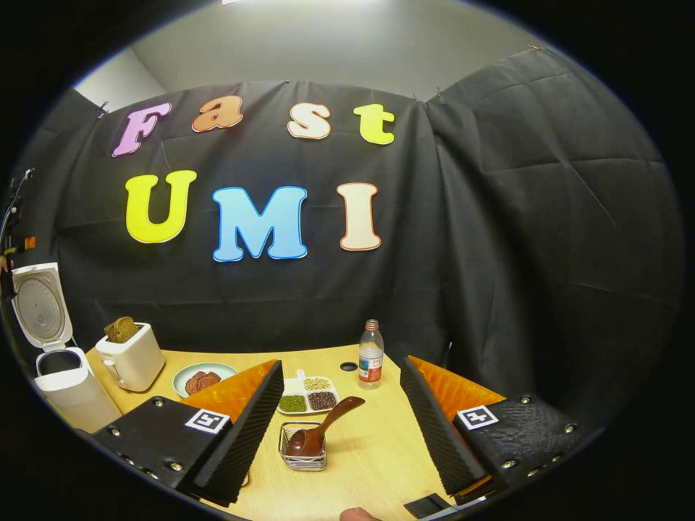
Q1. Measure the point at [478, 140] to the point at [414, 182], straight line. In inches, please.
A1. They're about 15.7 in apart.

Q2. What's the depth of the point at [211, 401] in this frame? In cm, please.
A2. Roughly 7.6 cm.

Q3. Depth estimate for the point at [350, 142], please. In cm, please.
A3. Around 91.7 cm.

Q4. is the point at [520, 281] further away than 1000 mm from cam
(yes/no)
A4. no

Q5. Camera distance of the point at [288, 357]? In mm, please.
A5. Somewhere near 680 mm.

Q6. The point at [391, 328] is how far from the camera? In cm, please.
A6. Approximately 92.7 cm.

